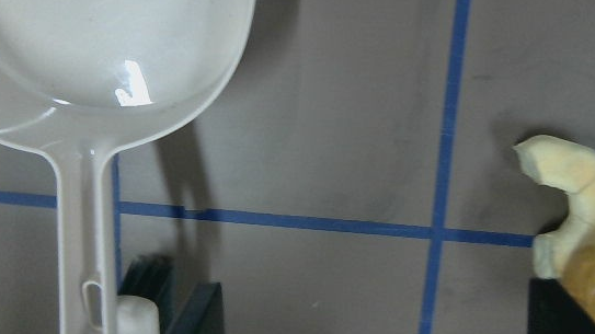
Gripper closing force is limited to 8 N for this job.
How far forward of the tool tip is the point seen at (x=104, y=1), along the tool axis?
19.4 cm
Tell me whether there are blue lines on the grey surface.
Yes, blue lines cross the grey surface.
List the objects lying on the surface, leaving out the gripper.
White spoon-like utensil, cream curved object with an orange-yellow part, dark green and white object
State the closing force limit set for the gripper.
8 N
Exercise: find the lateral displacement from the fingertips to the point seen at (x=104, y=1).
17.1 cm to the left
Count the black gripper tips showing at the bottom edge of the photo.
Two
